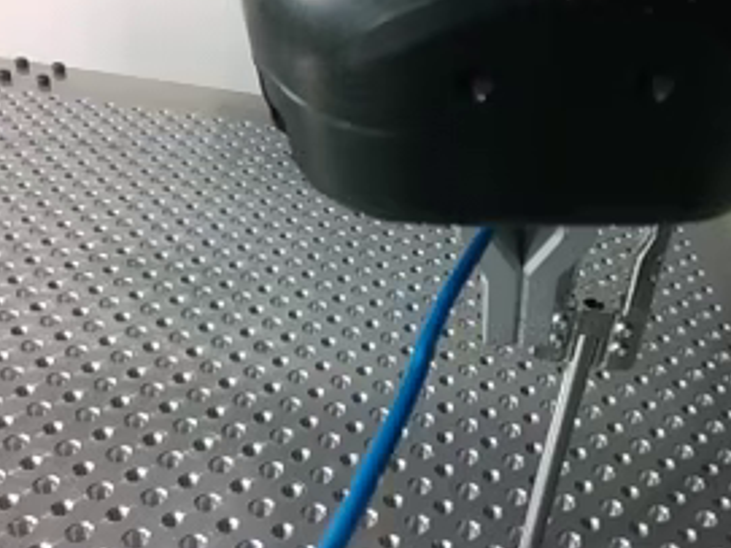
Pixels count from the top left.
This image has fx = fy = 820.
Next: the point at x=349, y=292 or the point at x=95, y=454, which is closer to the camera?
A: the point at x=349, y=292
B: the point at x=95, y=454
B
Depth check: which is nearer the camera, the point at x=273, y=427 or the point at x=4, y=174?
A: the point at x=4, y=174
B: the point at x=273, y=427
B
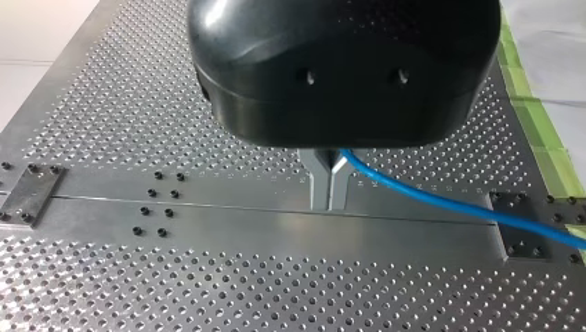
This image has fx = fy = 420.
Next: the point at x=242, y=263 or the point at x=219, y=154, which is closer to the camera?
A: the point at x=219, y=154
B: the point at x=242, y=263
B
Depth check: which is nearer the camera, the point at x=43, y=21 or the point at x=118, y=108?
A: the point at x=43, y=21
B: the point at x=118, y=108
B
